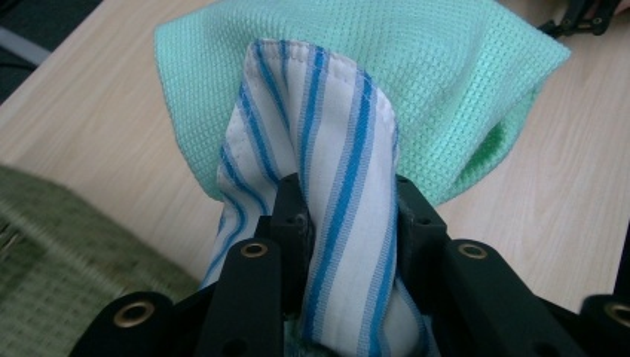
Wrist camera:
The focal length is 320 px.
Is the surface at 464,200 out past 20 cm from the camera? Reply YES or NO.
YES.
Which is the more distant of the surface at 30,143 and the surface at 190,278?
surface at 30,143
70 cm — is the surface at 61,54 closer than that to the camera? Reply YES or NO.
YES.
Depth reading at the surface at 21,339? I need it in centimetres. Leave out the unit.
26.0
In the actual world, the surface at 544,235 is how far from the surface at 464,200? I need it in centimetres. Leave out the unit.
7.2
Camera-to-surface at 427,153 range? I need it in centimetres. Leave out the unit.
10.7
